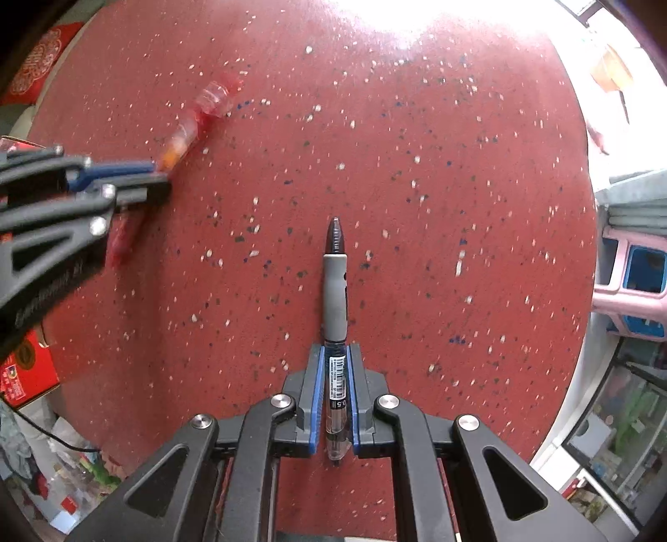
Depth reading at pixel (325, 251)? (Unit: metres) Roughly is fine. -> 0.11 metres
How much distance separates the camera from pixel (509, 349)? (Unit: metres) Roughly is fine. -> 0.12 metres
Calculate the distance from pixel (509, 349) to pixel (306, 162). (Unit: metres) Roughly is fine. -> 0.14 metres
